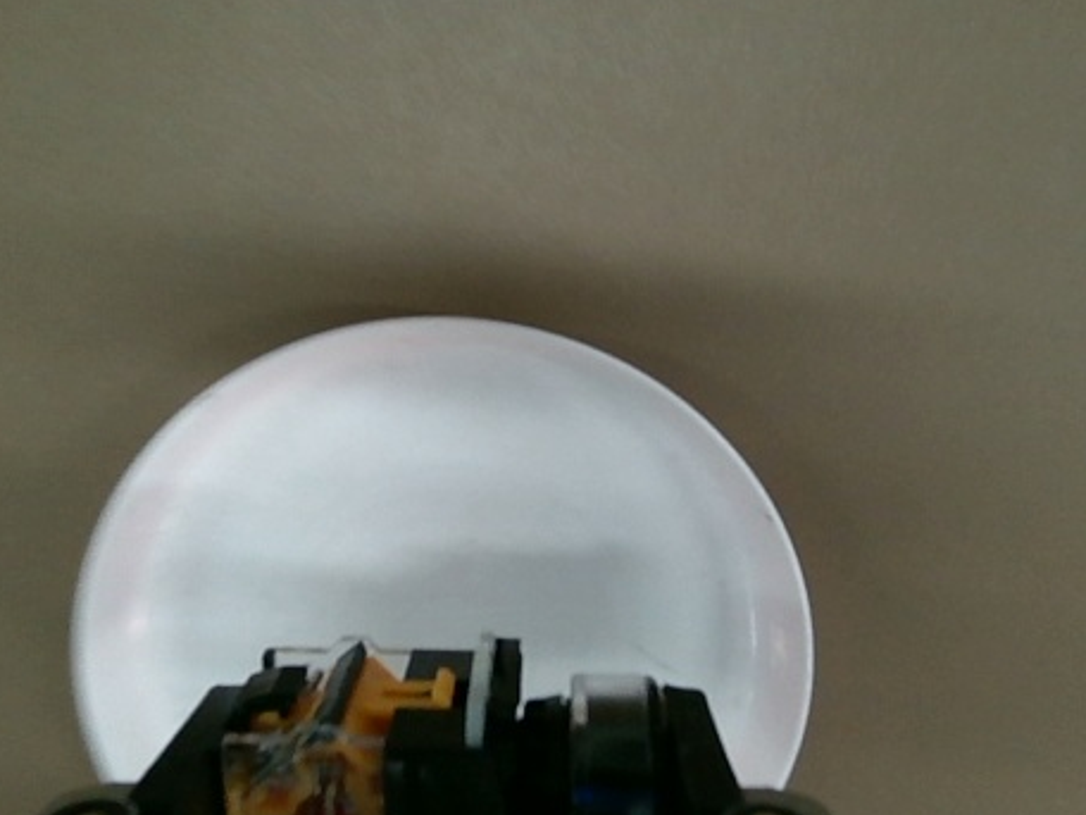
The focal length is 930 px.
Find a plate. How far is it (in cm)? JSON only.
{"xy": [429, 480], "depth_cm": 23.7}
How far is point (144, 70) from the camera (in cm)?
21.7
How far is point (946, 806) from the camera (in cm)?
26.1
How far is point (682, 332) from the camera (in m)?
0.231
